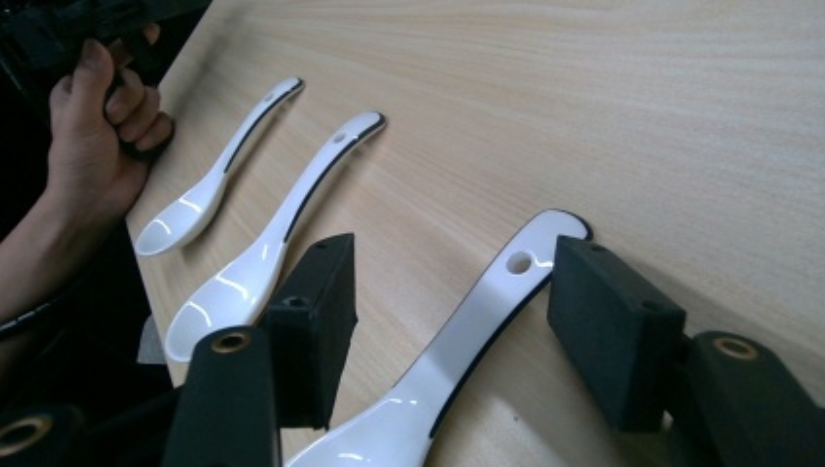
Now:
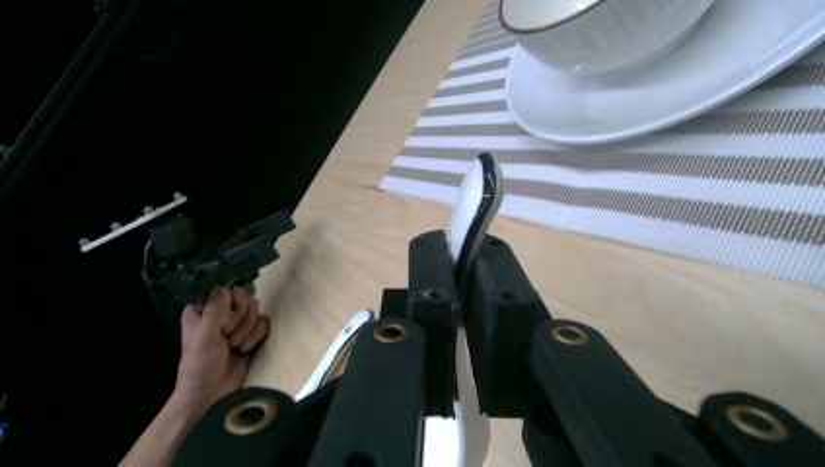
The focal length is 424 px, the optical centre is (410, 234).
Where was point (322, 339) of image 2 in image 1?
[236, 121]
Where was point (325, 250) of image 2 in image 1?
[247, 32]
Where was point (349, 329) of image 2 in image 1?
[270, 98]
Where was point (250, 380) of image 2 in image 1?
[150, 185]
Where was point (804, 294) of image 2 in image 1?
out of view
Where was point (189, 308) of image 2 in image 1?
[59, 86]
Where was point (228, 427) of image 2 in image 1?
on the gripper
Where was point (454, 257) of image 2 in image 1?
on the gripper
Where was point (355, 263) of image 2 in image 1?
[283, 37]
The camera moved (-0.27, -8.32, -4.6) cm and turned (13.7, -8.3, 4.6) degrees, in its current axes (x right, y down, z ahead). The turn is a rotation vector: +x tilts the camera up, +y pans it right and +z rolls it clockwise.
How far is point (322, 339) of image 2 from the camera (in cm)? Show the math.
Match in image 1: (236, 121)
Lens distortion: small
With the camera's turn undone = (236, 121) rotated by (-13.7, 8.3, -4.6) degrees = (304, 238)
Shift in y = 238 - 339 = -101 px
Pixels from centre = 238 - 234 = 4 px
Depth = (focal length * move down - pixels from centre * move ahead) / shift = (424 * (-8.32) - 4 * (-4.6)) / (-101) = (-3527.68 - (-18.4)) / (-101) = -3509.28 / (-101) = 34.7 cm
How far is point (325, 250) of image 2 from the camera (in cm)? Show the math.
Match in image 1: (247, 32)
Lens distortion: small
With the camera's turn undone = (247, 32) rotated by (-13.7, 8.3, -4.6) degrees = (314, 161)
Shift in y = 161 - 250 = -89 px
Pixels from centre = 161 - 234 = -73 px
Depth = (focal length * move down - pixels from centre * move ahead) / shift = (424 * (-8.32) - (-73) * (-4.6)) / (-89) = (-3527.68 - 335.8) / (-89) = -3863.48 / (-89) = 43.4 cm
